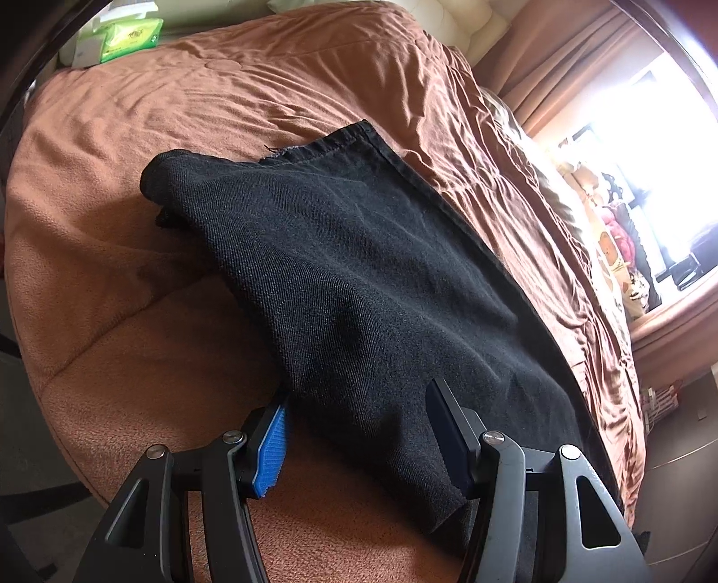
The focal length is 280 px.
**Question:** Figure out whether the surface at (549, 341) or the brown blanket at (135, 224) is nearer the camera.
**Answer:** The brown blanket at (135, 224)

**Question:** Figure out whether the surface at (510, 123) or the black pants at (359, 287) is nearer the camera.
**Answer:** The black pants at (359, 287)

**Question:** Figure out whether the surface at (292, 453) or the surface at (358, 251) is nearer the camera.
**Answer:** The surface at (292, 453)

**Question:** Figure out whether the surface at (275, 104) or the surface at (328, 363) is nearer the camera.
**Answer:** The surface at (328, 363)

